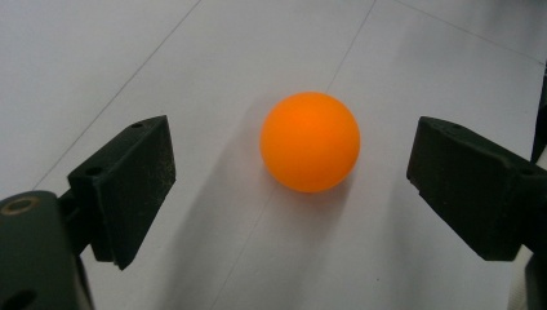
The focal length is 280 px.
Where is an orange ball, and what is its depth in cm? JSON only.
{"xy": [310, 138], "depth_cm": 9.9}
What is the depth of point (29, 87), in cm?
13.7
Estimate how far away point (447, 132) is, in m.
0.080
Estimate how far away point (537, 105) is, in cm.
15.7
